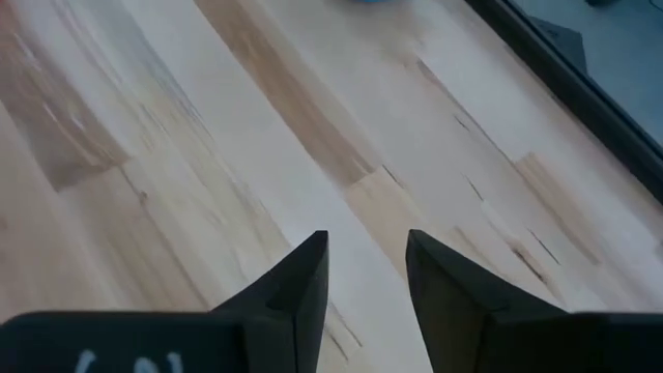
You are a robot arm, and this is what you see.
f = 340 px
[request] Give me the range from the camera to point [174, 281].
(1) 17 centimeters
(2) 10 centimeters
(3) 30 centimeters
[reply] 1
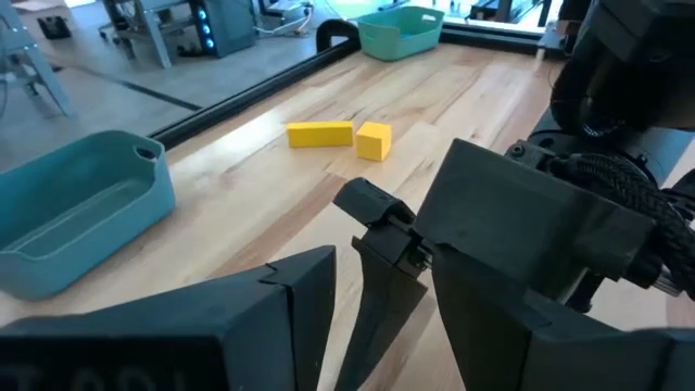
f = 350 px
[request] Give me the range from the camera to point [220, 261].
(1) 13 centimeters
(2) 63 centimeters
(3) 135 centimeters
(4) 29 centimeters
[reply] 4
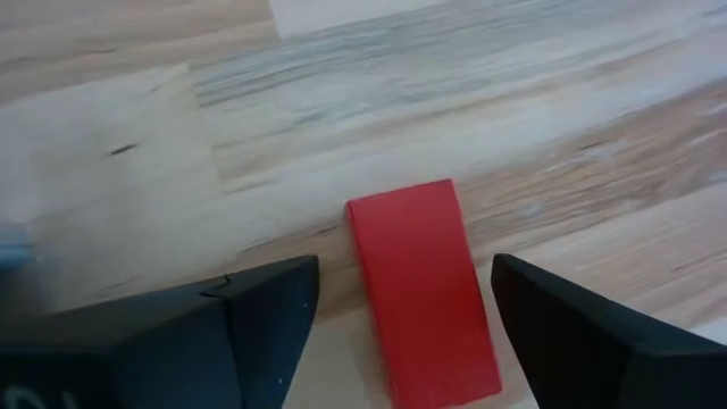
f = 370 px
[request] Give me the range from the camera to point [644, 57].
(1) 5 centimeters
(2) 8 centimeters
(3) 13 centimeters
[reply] 3
